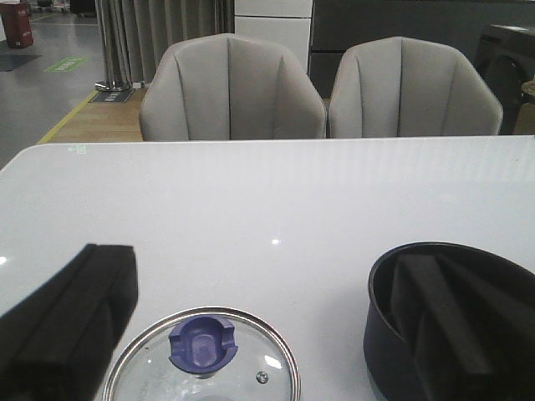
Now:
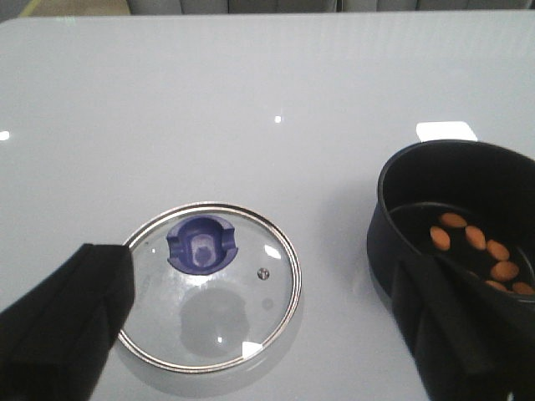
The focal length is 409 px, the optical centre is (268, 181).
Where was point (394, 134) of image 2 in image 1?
[385, 244]
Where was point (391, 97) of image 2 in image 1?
[380, 211]
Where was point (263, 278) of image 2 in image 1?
[262, 382]
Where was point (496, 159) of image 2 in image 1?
[477, 261]
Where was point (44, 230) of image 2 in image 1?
hidden
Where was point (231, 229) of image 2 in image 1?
[232, 328]
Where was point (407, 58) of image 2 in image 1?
[392, 178]
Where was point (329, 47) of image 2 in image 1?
[322, 168]
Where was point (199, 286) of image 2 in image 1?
[198, 391]
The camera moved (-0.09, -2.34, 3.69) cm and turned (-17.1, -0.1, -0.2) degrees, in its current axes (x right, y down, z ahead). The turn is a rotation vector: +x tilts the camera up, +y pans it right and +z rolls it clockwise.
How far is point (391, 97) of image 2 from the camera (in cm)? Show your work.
Match in image 1: (380, 211)
Lens distortion: small
With the camera's turn undone = (380, 211) rotated by (17.1, 0.1, 0.2) degrees = (383, 88)
Shift in y = 88 - 97 = -9 px, too small to triangulate
Depth by eye ~ 59.7 cm
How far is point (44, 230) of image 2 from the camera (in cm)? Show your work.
Match in image 1: hidden, so can't triangulate
Depth by eye ~ 41.1 cm
